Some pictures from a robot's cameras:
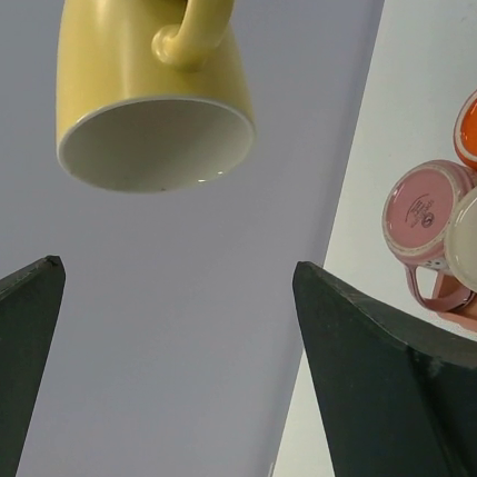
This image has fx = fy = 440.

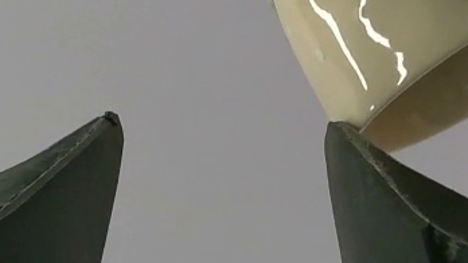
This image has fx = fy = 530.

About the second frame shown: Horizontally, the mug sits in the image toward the right.
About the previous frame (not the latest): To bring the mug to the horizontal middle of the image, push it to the right.
